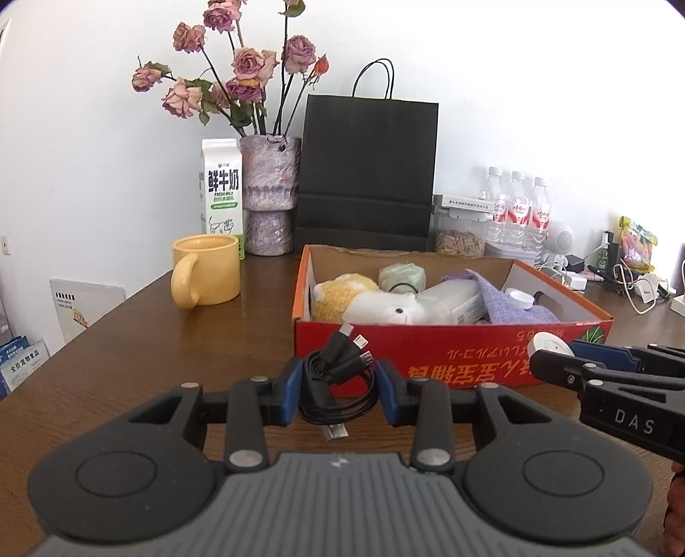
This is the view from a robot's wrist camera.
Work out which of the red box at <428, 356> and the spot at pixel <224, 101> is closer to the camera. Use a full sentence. Out of the red box at <428, 356> and the spot at pixel <224, 101>, closest to the camera is the red box at <428, 356>.
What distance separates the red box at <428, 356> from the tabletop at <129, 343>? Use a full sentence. The distance from the red box at <428, 356> to the tabletop at <129, 343> is 30.2 cm.
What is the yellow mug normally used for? It is used for holding drinks such as coffee or tea.
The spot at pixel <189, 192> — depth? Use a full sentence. The spot at pixel <189, 192> has a depth from the camera of 69.3 cm.
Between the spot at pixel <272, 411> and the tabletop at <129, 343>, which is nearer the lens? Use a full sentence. The tabletop at <129, 343> and the spot at pixel <272, 411> differ in depth, and the closer of them is the spot at pixel <272, 411>.
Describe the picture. A gripper holds a bundled black cable over a brown table with a red box of assorted items, a yellow mug, a milk carton, a vase of dried-looking flowers, a black paper bag and water bottles.
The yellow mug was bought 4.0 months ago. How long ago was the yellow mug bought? The yellow mug was bought 4.0 months ago.
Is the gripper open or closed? Partly closed, holding a cable
